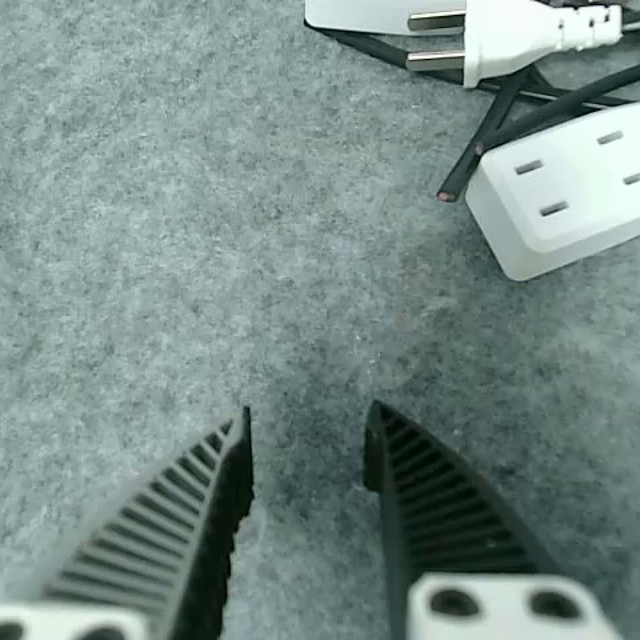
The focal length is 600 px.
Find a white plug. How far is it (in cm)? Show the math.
Position in the image: (563, 194)
Edge pixels: (565, 124), (613, 245)
Size in pixels = √((613 − 565)² + (245 − 124)²) = 130 px
Actual size ≈ 3.2 cm
Distance from the camera = focal length × actual size ÷ size in pixels = 600 × 3.2 ÷ 130 = 14.8 cm
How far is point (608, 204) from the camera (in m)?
0.139
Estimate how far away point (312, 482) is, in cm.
15.1
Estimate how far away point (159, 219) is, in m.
0.177
